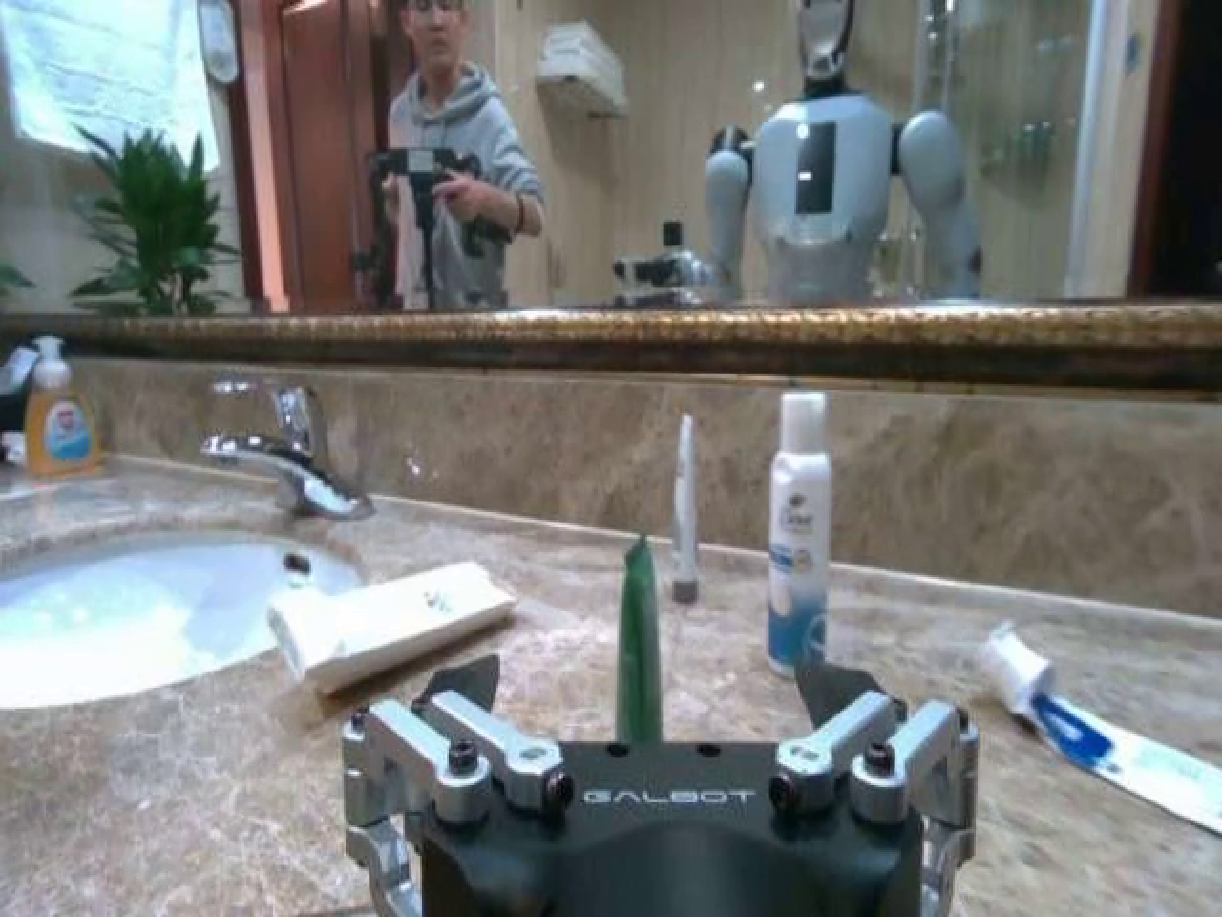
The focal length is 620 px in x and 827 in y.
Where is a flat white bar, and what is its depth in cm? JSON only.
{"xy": [392, 621], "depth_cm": 41.2}
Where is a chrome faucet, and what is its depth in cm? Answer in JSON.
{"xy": [287, 447], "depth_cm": 70.5}
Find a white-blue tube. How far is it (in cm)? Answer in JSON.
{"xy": [1096, 734], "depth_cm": 34.5}
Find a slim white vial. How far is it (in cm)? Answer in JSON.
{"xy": [686, 511], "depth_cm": 50.2}
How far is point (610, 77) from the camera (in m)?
2.654
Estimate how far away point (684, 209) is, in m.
3.015
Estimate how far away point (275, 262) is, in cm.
258.3
